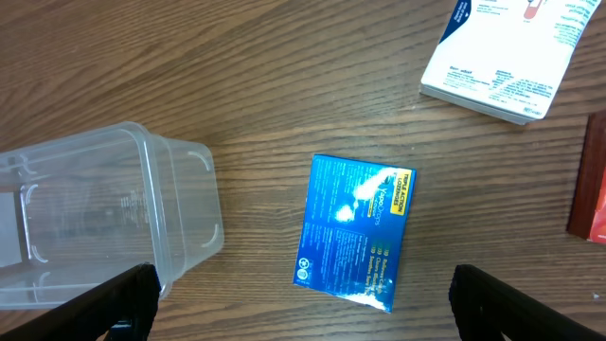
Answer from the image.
The span of the blue box at 358,190 from edge to edge is 8 centimeters.
The blue box at 358,190 lies at a distance from the white box at 499,61 of about 13 centimeters.
The estimate for the length of the blue box at 358,190 is 11 centimeters.
